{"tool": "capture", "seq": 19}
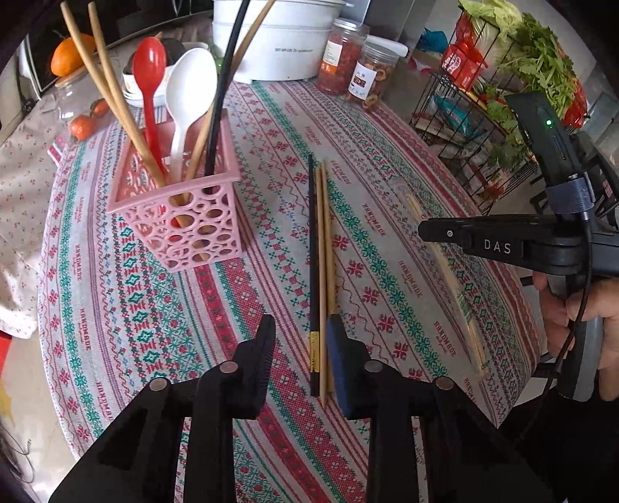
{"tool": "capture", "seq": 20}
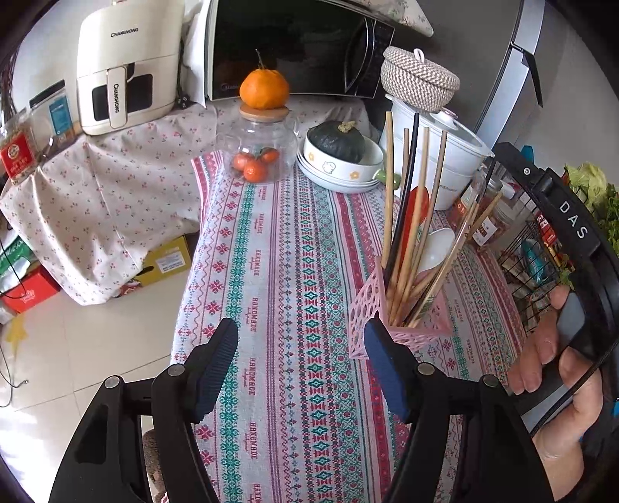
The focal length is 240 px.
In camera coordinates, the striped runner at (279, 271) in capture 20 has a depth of 305 mm.
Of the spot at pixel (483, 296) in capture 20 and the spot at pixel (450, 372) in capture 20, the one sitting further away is the spot at pixel (483, 296) in capture 20.
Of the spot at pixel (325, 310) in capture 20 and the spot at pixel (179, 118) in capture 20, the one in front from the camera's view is the spot at pixel (325, 310) in capture 20.
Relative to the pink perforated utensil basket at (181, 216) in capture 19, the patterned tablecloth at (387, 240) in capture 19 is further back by 104 mm.
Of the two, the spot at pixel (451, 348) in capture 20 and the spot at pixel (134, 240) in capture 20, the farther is the spot at pixel (134, 240) in capture 20.
